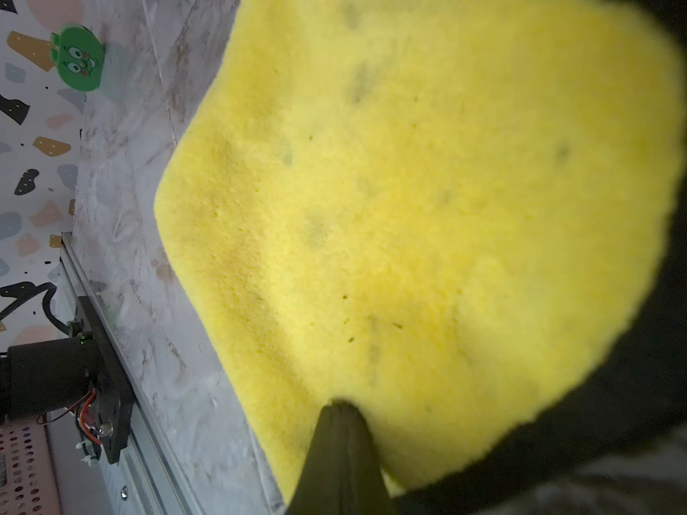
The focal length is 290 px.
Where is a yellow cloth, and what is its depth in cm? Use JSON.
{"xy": [415, 197], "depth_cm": 7.3}
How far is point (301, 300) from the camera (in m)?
0.092
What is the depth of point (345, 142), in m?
0.085
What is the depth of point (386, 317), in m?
0.078
